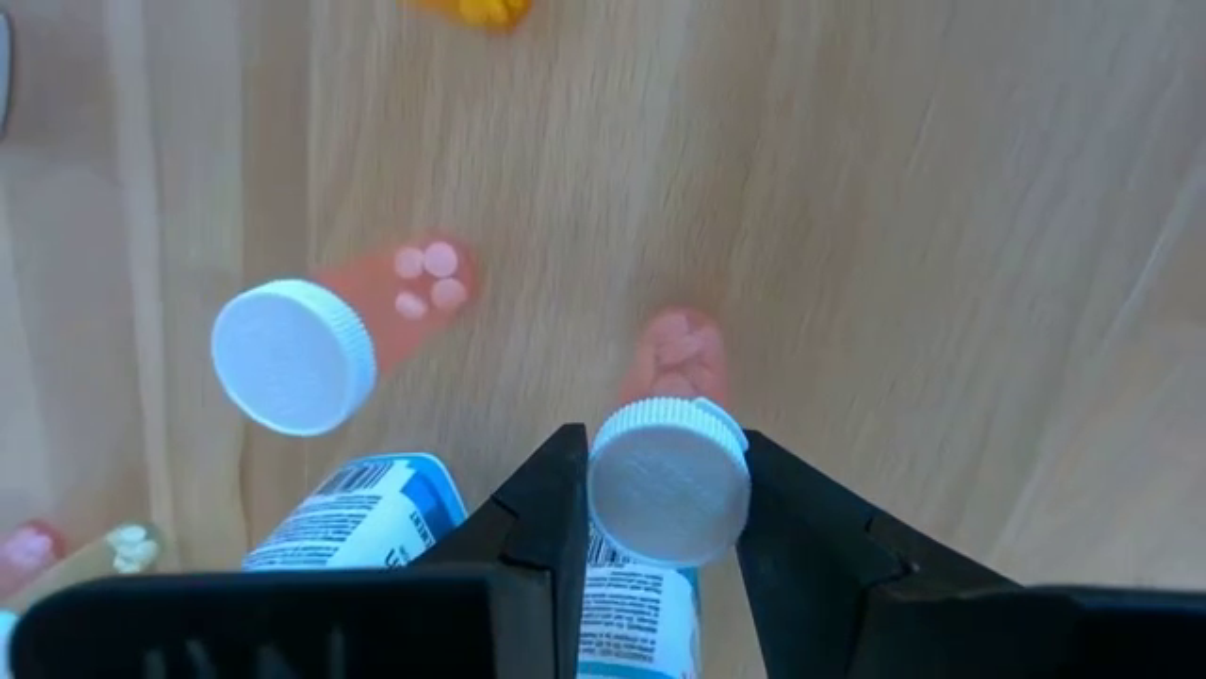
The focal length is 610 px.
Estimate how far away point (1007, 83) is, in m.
0.127
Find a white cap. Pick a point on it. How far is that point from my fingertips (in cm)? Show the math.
Where the fingertips would meet: pixel (664, 452), depth ~ 11.0 cm
White cap: pixel (668, 472), depth ~ 9.2 cm
Forward = object depth - fingertip depth = 9.2 - 11.0 = -1.8 cm
Right of the fingertips ~ -0.1 cm
Down from the fingertips ~ 0.0 cm
Distance = sqrt(forward**2 + right**2 + down**2) = sqrt((-1.8)**2 + (-0.1)**2 + 0.0**2) = 1.8 cm
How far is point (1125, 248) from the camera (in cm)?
13.4
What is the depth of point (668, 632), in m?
0.137
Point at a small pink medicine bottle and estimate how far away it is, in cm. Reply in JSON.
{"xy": [315, 332], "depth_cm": 10.1}
